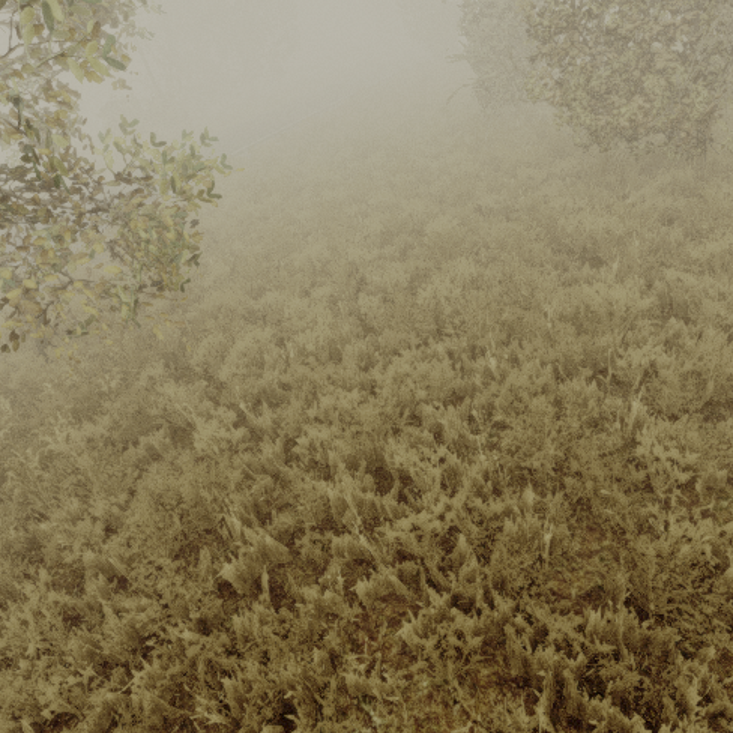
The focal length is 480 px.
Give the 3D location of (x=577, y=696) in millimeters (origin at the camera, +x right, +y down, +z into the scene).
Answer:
(1111, 1746, 2777)

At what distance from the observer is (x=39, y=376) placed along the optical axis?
6.21 metres

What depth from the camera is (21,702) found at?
3231 mm

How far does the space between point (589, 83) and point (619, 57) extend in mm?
495

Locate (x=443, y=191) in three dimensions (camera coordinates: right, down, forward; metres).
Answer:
(1.58, -3.66, 9.91)

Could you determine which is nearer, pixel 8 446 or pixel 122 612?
pixel 122 612

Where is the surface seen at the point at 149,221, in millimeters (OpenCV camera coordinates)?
(-2223, -1487, 4670)

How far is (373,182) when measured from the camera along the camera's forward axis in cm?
1125

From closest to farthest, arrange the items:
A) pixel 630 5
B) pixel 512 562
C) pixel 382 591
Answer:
1. pixel 512 562
2. pixel 382 591
3. pixel 630 5

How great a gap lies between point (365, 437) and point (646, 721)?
8.18 ft

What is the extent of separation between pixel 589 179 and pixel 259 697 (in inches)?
332

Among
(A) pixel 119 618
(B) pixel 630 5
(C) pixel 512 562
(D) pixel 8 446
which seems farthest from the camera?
(B) pixel 630 5

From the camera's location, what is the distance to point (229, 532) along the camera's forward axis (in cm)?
435

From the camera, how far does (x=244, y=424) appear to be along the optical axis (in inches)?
218

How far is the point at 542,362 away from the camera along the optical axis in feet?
16.2

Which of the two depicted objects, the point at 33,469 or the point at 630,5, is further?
the point at 630,5

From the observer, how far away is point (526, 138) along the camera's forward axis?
10991mm

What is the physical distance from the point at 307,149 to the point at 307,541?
1563cm

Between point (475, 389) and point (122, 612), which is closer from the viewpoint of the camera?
point (122, 612)

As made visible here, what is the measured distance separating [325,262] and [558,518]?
584cm

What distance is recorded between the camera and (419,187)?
33.3 ft

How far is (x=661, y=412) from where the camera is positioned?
4.49m
